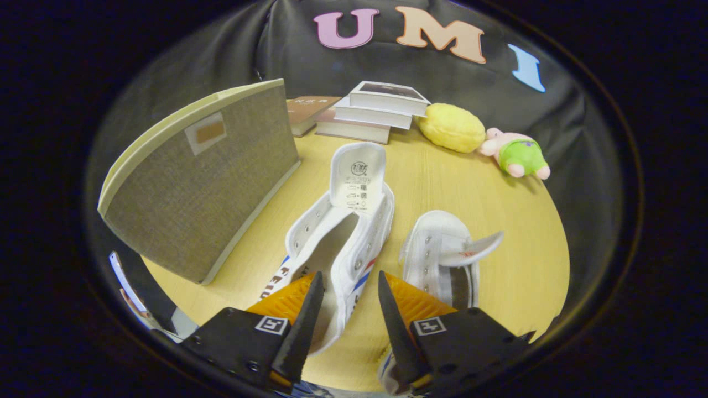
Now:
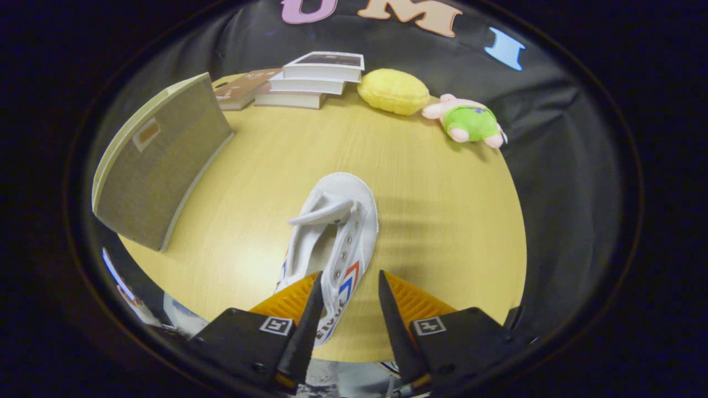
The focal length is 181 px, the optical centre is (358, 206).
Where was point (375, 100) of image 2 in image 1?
[440, 137]
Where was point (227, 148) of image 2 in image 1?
[291, 175]
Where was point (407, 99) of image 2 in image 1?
[470, 136]
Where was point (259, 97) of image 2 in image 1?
[321, 124]
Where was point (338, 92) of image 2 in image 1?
[406, 126]
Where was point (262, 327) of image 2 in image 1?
on the gripper
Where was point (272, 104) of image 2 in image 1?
[335, 135]
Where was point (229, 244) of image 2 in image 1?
hidden
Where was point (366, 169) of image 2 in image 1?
[450, 208]
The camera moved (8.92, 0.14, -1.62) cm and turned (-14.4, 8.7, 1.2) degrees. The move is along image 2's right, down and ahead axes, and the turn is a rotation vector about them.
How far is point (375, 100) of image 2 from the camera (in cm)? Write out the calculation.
In image 1: (440, 137)
Lens distortion: too large to triangulate
Estimated depth: about 32.9 cm
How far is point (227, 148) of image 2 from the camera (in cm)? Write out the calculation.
In image 1: (291, 175)
Lens distortion: too large to triangulate
Estimated depth: about 25.4 cm
